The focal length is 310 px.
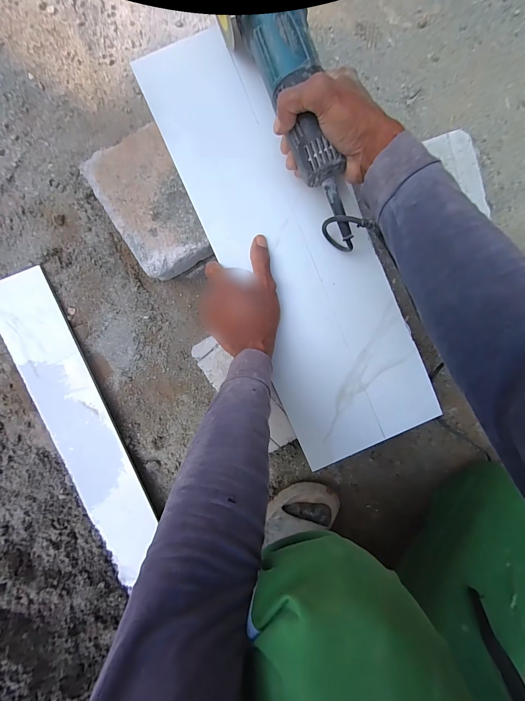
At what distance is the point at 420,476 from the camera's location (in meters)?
0.58

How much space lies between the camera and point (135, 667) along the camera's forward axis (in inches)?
6.46

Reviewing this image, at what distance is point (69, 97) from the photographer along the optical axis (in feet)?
1.53

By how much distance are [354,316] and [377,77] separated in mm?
400

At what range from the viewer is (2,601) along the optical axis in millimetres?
447

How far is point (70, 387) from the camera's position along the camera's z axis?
498mm

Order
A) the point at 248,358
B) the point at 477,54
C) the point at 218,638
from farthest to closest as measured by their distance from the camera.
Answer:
1. the point at 477,54
2. the point at 248,358
3. the point at 218,638

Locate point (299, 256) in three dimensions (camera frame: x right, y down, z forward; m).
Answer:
(0.051, -0.130, 0.426)

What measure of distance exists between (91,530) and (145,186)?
0.55 m

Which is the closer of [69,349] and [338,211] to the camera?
[338,211]

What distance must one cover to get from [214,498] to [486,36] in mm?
805

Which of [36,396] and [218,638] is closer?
[218,638]

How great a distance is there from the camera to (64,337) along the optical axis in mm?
484

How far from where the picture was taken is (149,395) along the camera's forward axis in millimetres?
517

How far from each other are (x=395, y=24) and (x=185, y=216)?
0.47 m

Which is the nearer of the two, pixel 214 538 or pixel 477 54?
pixel 214 538

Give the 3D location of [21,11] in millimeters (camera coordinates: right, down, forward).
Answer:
(-354, -497, 450)

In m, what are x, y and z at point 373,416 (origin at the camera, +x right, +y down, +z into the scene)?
(0.169, 0.099, 0.464)

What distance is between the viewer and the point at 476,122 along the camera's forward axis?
0.52 metres

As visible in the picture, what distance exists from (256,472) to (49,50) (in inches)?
26.12

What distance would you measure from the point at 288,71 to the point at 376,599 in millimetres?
466

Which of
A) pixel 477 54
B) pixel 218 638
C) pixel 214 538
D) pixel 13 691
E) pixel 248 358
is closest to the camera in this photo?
pixel 218 638

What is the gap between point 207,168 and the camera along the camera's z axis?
16.09 inches
